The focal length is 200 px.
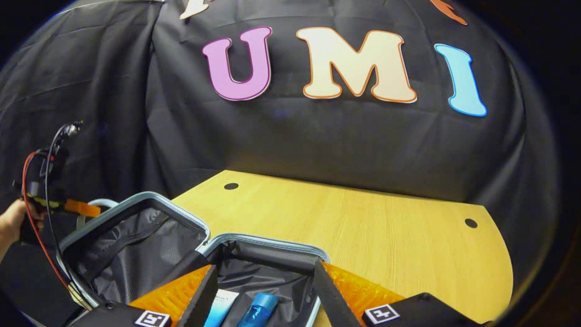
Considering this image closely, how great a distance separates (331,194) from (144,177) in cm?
92.5

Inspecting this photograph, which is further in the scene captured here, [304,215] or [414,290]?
[304,215]

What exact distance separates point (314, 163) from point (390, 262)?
469 mm

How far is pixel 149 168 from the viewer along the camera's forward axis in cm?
85.7

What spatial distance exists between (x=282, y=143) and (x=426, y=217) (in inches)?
23.37

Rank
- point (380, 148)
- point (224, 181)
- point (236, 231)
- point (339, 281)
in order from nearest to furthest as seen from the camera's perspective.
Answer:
point (339, 281)
point (236, 231)
point (380, 148)
point (224, 181)

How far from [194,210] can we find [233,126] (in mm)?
402

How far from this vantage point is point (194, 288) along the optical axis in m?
0.09

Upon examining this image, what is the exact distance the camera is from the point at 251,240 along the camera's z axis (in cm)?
35.6

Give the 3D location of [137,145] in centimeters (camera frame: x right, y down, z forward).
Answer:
(-75.3, -12.9, 77.9)

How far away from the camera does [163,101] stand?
80.1 centimetres

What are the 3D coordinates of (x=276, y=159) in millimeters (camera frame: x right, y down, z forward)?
(-52, -18, 775)

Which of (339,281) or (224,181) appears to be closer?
(339,281)

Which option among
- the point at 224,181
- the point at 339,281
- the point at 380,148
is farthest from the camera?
the point at 224,181

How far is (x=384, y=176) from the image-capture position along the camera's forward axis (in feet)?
2.19

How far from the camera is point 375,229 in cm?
49.0

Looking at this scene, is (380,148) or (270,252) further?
(380,148)

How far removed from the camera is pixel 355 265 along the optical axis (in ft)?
1.21

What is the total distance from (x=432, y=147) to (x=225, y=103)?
2.617 ft

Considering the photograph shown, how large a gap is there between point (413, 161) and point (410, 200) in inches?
6.24

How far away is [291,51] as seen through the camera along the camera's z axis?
1.968 ft

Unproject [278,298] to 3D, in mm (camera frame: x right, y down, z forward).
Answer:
(-13, 271, 280)

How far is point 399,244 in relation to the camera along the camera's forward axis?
0.42 metres
